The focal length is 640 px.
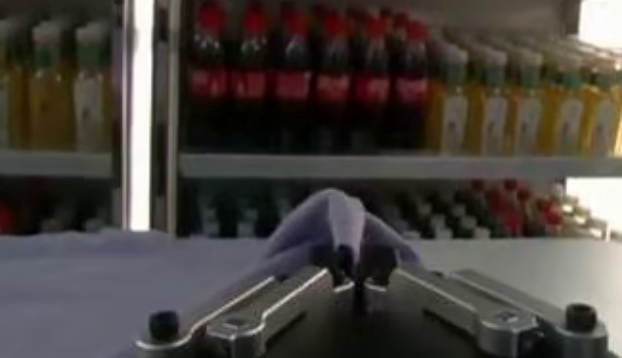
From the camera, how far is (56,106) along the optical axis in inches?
40.62

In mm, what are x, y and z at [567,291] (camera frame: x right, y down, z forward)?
(205, 89, 508)

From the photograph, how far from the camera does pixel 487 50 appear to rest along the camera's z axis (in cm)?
111.8

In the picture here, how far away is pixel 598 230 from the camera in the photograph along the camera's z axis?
4.034 feet

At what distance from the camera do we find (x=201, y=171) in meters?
1.055

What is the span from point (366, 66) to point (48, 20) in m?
0.569

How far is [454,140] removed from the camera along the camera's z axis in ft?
3.703

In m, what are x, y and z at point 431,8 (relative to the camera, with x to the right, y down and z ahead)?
(0.274, -0.387, 1.404)

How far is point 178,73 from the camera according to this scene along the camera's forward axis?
3.257 feet

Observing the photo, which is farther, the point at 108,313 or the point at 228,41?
the point at 228,41

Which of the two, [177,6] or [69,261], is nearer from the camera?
[69,261]

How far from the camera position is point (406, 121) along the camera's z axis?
111.7 cm

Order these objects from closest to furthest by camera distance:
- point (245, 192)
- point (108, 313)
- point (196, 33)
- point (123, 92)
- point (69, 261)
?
point (108, 313)
point (69, 261)
point (123, 92)
point (196, 33)
point (245, 192)

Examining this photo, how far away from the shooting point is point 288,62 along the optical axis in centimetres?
105.7

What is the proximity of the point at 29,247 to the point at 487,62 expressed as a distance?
0.830m

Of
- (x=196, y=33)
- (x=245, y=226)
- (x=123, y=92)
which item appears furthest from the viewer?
(x=245, y=226)

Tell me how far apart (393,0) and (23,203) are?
854 mm

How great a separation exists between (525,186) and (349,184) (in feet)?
1.242

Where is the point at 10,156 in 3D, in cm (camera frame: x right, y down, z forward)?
(-46.9, -3.8, 101.0)

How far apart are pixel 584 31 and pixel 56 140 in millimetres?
1171

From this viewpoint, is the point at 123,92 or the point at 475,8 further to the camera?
the point at 475,8

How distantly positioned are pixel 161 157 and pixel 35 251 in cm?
47.7

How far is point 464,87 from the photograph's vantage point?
3.660 ft
